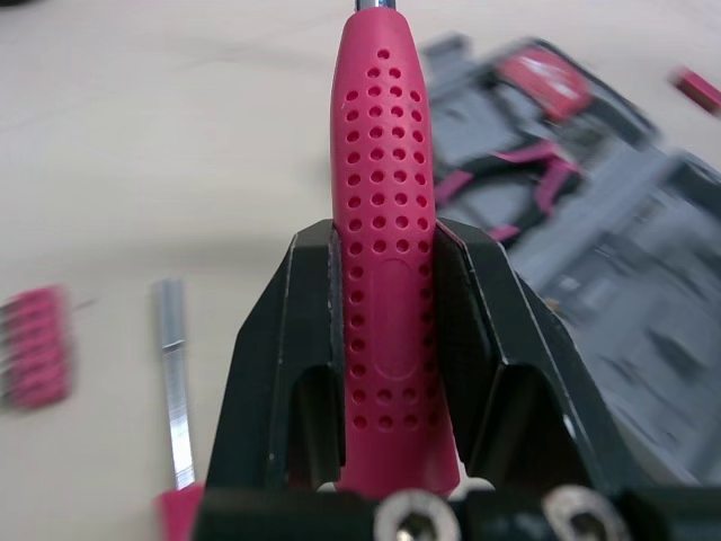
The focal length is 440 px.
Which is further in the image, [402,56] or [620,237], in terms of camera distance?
[620,237]

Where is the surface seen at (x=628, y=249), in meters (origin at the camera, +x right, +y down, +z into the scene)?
(0.150, -0.011, 0.244)

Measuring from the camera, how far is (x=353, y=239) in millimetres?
84

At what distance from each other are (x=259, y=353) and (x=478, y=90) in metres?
0.292

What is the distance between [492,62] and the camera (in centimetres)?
32.1

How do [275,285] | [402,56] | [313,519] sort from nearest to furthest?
[313,519]
[275,285]
[402,56]

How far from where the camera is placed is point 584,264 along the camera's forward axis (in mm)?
233

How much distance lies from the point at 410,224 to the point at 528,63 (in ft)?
0.994

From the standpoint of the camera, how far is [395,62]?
0.094 metres

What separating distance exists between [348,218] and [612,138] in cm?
28.3

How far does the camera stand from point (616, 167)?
0.281 m

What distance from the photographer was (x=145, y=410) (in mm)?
162

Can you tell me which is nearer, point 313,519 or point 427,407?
point 313,519

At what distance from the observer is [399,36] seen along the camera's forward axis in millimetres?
99

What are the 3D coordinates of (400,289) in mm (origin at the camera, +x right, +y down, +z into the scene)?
(7, 4, 80)

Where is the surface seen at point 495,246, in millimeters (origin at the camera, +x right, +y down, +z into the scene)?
(22, -4, 73)

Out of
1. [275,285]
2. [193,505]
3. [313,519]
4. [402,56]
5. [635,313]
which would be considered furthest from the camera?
[635,313]

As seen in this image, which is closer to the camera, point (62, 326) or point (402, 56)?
point (402, 56)

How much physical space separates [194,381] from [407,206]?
0.126 m

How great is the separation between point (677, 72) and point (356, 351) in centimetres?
45.0

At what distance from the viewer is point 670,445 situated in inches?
7.18

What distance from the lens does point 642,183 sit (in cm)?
27.6
